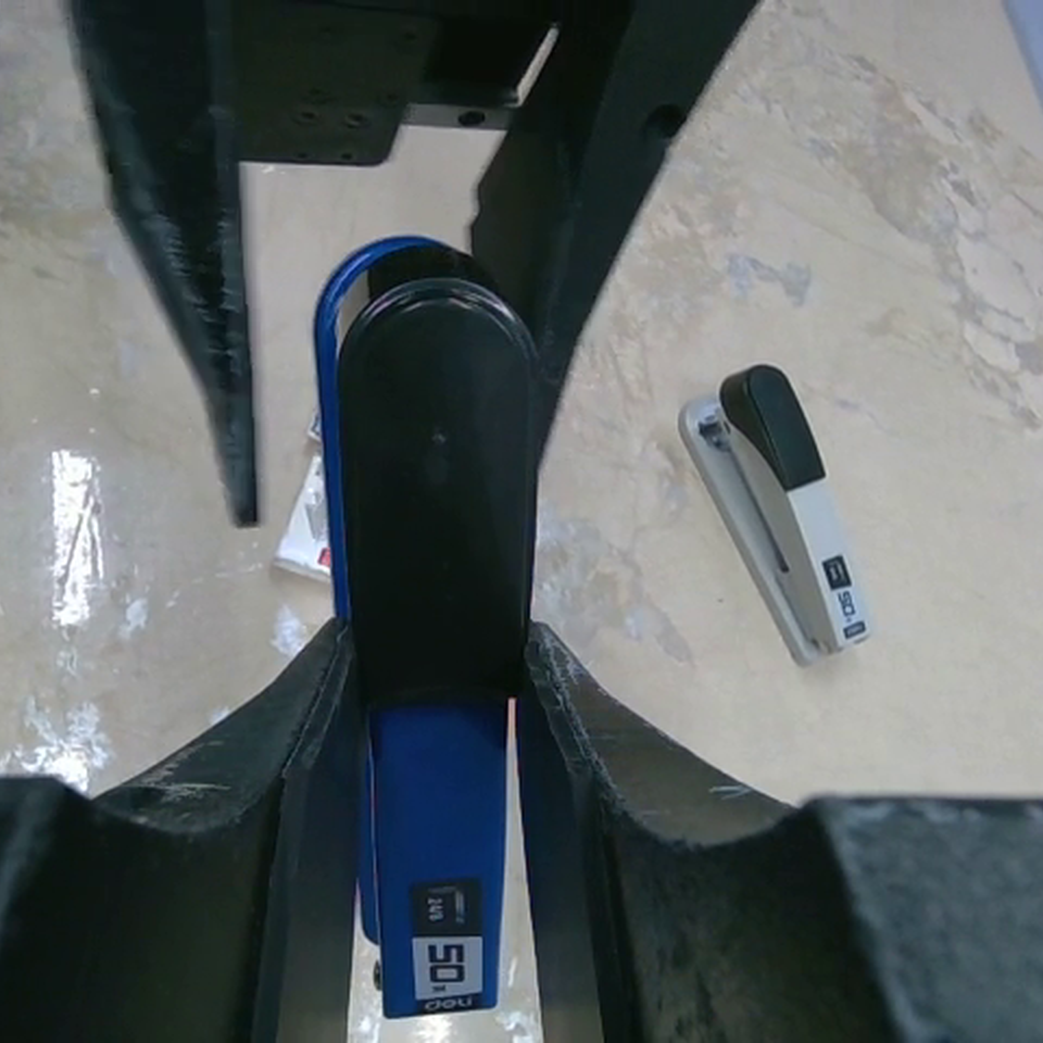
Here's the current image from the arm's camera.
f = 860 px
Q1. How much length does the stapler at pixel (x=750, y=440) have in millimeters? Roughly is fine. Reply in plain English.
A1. It comes to about 143 mm.

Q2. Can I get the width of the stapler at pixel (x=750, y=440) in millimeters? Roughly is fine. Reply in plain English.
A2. About 54 mm, judging by the image.

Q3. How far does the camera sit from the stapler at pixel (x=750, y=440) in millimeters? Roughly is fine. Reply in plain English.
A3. Its depth is about 423 mm.

